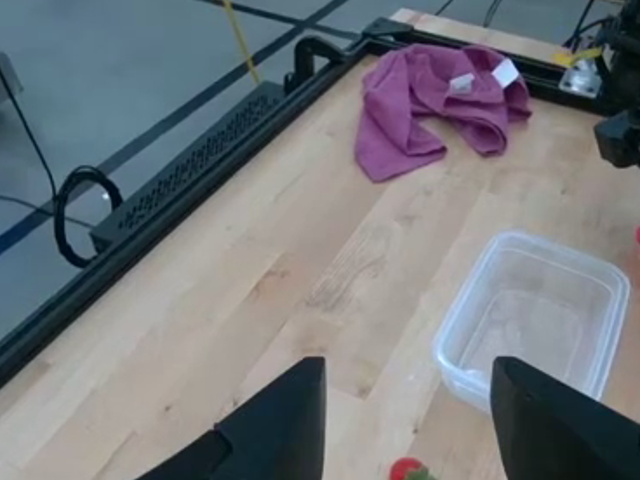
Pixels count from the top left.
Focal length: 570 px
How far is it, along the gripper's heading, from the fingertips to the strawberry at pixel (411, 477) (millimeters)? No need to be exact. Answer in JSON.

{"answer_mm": 217}

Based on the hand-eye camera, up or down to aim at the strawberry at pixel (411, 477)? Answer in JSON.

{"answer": "down"}

